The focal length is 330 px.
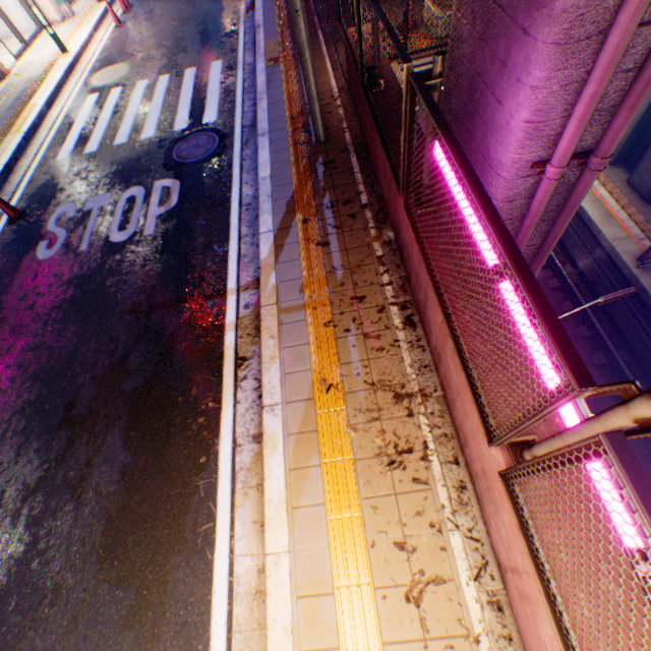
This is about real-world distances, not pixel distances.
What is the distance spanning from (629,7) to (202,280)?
5.51 meters

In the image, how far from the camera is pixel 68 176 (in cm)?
738

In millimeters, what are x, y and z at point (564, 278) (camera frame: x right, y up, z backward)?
(8485, 1682, -11578)

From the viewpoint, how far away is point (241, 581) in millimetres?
3078

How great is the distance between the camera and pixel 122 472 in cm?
380

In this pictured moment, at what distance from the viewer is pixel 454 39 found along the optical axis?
525 cm

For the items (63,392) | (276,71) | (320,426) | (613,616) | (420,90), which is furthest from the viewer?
(276,71)

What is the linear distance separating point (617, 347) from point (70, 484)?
1398 cm

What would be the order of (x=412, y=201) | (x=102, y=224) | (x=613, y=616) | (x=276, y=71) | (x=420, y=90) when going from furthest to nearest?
(x=276, y=71), (x=102, y=224), (x=412, y=201), (x=420, y=90), (x=613, y=616)

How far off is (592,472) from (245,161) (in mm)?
6928

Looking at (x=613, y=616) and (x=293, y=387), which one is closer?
(x=613, y=616)

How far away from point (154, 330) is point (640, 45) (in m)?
6.68

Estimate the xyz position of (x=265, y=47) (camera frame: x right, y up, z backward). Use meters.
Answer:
(-1.56, 7.28, -8.52)

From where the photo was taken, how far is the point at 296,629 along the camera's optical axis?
269 centimetres

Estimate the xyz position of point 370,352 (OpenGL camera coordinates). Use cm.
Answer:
(53, -31, -379)

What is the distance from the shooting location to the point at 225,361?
430 centimetres

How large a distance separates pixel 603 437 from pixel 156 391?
4503 millimetres

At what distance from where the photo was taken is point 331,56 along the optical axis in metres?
7.62

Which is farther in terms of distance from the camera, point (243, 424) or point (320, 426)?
point (243, 424)

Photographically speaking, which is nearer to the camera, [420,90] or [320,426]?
[420,90]

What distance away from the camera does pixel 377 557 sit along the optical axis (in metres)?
2.83

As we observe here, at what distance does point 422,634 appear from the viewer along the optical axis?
2.54 m

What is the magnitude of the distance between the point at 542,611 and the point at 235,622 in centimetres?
253
